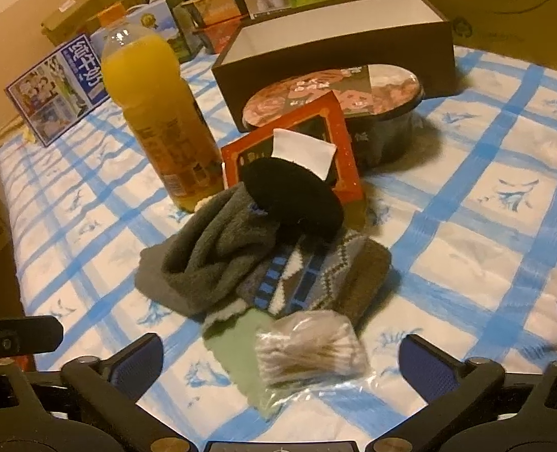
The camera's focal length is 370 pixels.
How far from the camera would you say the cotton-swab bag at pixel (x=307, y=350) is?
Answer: 26 centimetres
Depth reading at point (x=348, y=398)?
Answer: 26 centimetres
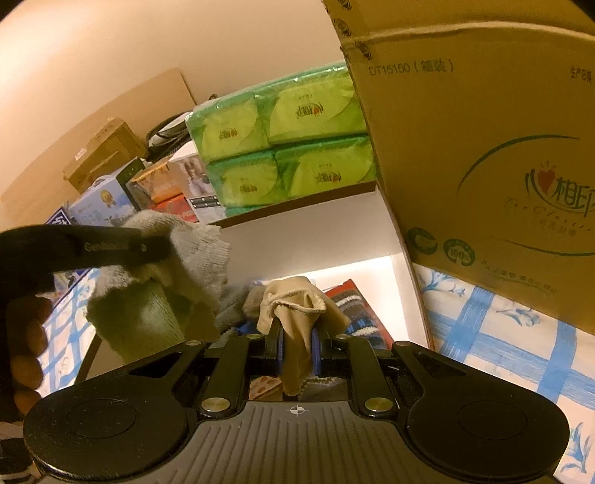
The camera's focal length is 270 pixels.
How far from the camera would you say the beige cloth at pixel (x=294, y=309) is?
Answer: 11 centimetres
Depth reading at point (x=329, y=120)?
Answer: 29 centimetres
